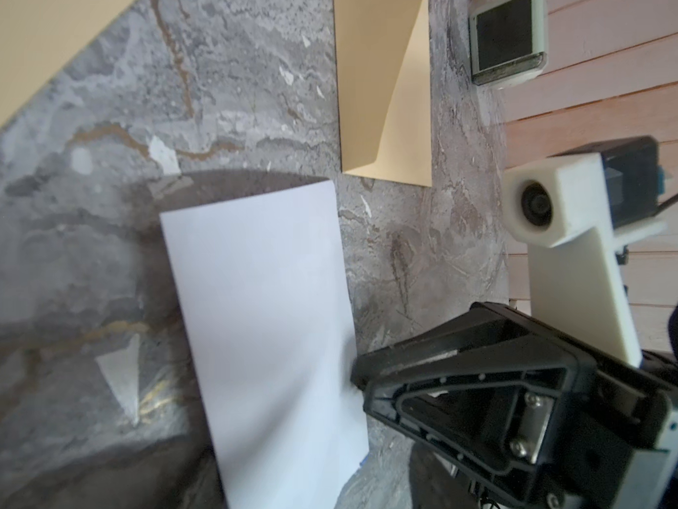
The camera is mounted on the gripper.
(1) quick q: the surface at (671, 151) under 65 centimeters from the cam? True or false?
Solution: True
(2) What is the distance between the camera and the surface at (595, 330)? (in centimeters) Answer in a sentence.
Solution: Looking through the camera, the surface at (595, 330) is about 13.9 centimeters away.
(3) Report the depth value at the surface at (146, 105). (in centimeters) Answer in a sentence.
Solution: Looking through the camera, the surface at (146, 105) is about 7.7 centimeters away.
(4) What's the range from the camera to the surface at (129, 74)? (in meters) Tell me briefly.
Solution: The surface at (129, 74) sits 0.074 meters from the camera.
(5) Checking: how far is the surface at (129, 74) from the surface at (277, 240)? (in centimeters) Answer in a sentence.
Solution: The actual distance between the surface at (129, 74) and the surface at (277, 240) is close to 5.8 centimeters.
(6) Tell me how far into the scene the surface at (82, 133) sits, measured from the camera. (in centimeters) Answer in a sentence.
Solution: The distance from the camera to the surface at (82, 133) is 6.6 centimeters.
